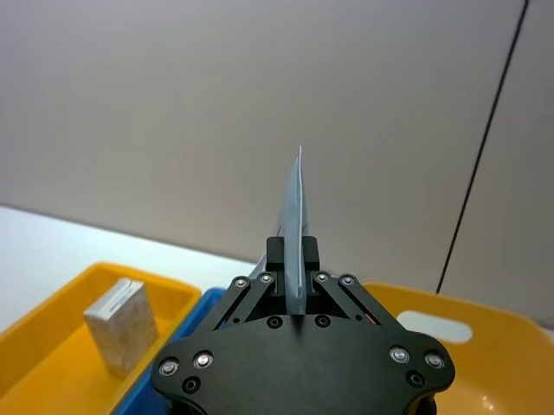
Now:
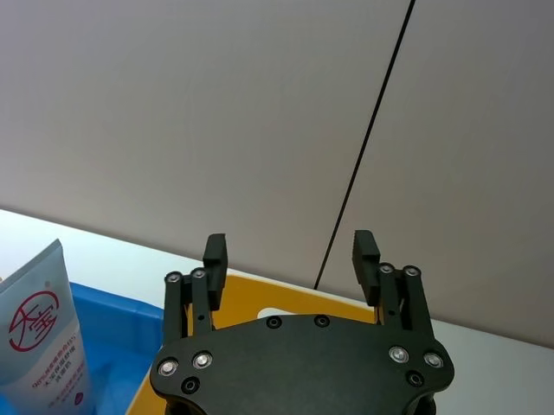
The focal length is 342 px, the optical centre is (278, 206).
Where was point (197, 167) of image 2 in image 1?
[330, 203]
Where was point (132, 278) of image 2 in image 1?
hidden
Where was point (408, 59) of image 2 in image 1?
[513, 98]
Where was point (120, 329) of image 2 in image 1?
hidden
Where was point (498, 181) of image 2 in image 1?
out of view
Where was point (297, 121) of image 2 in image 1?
[416, 158]
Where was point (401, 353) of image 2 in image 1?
on the gripper
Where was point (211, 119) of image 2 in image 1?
[343, 164]
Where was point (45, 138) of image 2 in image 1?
[209, 191]
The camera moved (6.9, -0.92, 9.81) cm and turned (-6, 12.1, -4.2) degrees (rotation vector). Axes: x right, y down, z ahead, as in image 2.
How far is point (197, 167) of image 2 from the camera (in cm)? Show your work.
Match in image 1: (330, 203)
Lens distortion: small
With the camera's turn undone = (330, 203) rotated by (6, -12.1, 4.2) degrees = (259, 168)
Parallax in x = 259 − 197 = 62 px
Pixels from centre = 259 − 278 = -19 px
Depth = (focal length × move right − pixels from centre × move ahead) ÷ parallax = (342 × 6.9 − (-19) × 9.81) ÷ 62 = (2359.8 − (-186.39)) ÷ 62 = 2546.19 ÷ 62 = 41.1 cm
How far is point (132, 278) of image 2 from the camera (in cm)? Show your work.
Match in image 1: hidden, so can't triangulate
Depth by eye ≈ 43.9 cm
